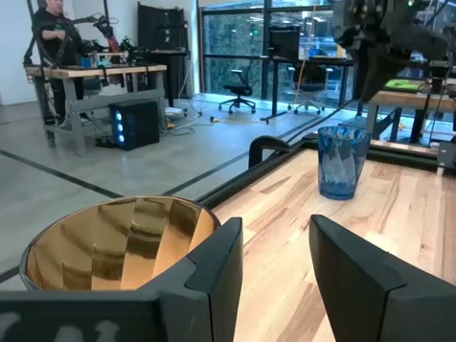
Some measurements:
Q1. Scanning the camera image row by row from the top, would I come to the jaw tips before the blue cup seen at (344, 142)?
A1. No.

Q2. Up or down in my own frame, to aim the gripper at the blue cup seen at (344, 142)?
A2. Down.

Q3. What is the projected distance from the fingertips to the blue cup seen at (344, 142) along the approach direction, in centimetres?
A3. 38.9 centimetres.

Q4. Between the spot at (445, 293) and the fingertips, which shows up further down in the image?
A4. The spot at (445, 293).

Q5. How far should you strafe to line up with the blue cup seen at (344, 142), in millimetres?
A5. Right by 146 millimetres.

